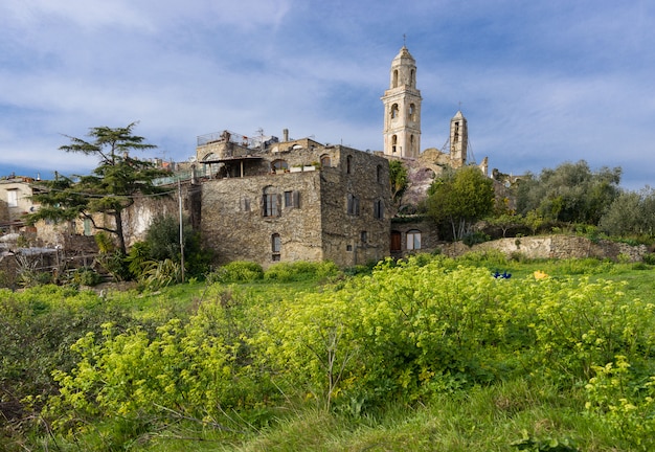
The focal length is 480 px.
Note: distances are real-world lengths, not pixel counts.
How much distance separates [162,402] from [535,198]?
1363 inches

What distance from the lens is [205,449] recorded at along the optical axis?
18.3 ft

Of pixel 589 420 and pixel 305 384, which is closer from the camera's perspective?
pixel 589 420

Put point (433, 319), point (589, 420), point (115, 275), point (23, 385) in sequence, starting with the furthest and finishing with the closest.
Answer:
point (115, 275)
point (23, 385)
point (433, 319)
point (589, 420)

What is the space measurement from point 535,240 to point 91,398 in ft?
79.4

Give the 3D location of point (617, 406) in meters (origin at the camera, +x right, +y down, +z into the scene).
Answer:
(2.55, 1.59, 4.20)

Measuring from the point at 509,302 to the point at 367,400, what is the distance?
2198 millimetres

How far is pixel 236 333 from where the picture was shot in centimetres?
950

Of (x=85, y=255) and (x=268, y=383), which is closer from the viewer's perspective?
(x=268, y=383)

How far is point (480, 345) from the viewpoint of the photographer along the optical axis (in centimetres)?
638

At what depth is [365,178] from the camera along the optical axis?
1174 inches

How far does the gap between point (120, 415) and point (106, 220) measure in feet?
95.7

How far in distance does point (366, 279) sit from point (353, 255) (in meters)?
21.2

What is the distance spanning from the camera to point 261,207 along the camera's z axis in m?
28.1

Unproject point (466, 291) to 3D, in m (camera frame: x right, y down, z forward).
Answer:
(1.75, 0.82, 6.02)

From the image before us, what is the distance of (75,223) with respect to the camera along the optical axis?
3434 centimetres

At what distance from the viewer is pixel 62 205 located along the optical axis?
87.8 ft

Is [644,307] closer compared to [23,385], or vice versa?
[644,307]

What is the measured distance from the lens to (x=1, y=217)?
127ft

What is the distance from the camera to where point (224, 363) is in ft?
23.2

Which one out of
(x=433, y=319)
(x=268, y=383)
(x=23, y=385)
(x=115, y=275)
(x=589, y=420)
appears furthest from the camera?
(x=115, y=275)

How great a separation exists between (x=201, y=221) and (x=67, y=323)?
18.1 m

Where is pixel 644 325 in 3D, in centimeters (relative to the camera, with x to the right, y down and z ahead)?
(356, 113, 538)
